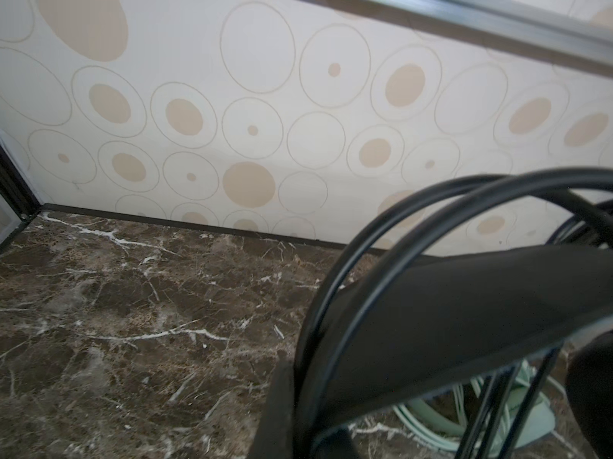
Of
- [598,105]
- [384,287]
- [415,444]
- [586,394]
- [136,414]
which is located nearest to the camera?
[384,287]

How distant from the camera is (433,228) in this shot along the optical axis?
65 millimetres

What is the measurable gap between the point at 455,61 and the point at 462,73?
22 mm

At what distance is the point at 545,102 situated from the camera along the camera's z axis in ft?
1.367

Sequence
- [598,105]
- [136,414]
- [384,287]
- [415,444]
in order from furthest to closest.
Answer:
[598,105]
[415,444]
[136,414]
[384,287]

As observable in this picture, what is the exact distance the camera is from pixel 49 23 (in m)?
0.325

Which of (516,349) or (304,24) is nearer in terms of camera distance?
(516,349)

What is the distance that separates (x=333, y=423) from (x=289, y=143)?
17.24 inches

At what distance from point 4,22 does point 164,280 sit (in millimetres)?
385

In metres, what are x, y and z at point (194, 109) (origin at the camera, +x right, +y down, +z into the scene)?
(-0.180, -0.180, 0.409)

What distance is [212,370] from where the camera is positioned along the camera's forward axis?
0.377 metres

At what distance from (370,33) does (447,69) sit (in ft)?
0.418

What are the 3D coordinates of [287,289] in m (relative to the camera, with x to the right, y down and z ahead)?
(-0.037, 0.107, 0.491)

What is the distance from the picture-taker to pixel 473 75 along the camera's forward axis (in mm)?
386

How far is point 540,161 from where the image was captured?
0.491 m

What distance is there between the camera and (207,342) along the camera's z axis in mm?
400

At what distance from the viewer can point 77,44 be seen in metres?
0.342

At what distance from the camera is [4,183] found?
0.451 metres

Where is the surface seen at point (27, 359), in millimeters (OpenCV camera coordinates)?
(-378, 165, 336)

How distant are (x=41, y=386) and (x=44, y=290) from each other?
0.143m

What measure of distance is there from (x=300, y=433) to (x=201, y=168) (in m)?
0.491

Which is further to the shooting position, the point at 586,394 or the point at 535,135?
the point at 535,135
